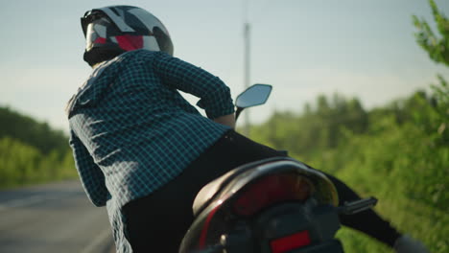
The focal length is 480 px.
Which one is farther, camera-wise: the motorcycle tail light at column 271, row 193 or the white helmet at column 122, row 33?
the white helmet
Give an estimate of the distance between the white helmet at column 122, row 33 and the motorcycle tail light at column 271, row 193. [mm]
802 mm
